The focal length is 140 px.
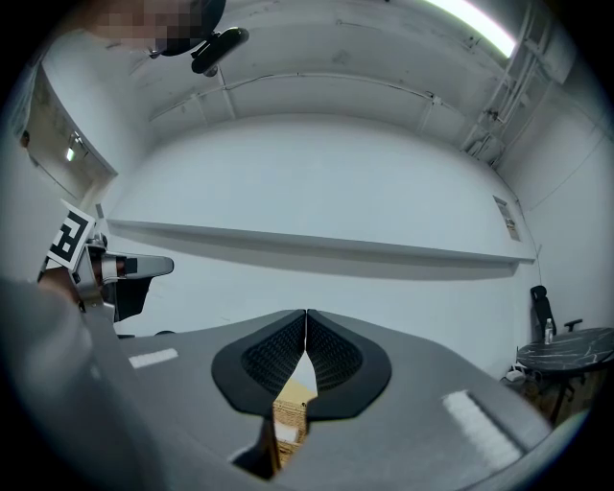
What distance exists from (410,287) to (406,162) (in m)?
1.001

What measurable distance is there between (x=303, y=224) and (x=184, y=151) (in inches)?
71.66

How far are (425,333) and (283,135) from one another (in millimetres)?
1875

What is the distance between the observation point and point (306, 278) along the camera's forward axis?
0.804 metres

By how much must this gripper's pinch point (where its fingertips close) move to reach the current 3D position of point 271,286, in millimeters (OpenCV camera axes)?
(-201, 201, 682)

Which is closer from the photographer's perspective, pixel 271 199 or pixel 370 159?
pixel 271 199

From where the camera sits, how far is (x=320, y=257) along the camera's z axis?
2.807ft

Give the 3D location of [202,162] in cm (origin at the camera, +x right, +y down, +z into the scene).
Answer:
(-99.5, -74.5, 108.9)

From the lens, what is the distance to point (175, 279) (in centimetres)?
79.6

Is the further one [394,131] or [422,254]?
[394,131]

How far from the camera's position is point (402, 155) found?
3.423ft

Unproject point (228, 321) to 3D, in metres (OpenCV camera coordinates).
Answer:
(-0.449, 0.452, 0.696)

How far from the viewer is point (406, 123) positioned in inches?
49.69

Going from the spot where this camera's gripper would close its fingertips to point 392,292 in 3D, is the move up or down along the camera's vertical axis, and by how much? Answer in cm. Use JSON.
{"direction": "down", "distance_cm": 24.6}

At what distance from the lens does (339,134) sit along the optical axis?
3.838 ft

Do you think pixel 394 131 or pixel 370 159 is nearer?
pixel 370 159

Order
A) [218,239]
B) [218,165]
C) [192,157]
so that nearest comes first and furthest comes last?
[218,239] < [218,165] < [192,157]

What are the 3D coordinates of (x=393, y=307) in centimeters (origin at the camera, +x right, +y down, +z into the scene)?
(48.2, 37.4, 71.2)

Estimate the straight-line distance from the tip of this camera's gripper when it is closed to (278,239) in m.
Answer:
0.735

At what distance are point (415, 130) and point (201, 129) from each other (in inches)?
111.93

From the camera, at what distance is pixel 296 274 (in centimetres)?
81.6

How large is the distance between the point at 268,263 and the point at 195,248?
58.6 centimetres

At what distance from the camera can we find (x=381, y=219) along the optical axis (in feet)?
2.507

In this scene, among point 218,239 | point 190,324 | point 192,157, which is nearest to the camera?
point 190,324

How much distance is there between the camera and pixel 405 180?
2.963 feet

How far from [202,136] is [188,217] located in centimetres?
139.2

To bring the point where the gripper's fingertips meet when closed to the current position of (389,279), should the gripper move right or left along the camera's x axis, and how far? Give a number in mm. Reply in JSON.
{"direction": "right", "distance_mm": 485}
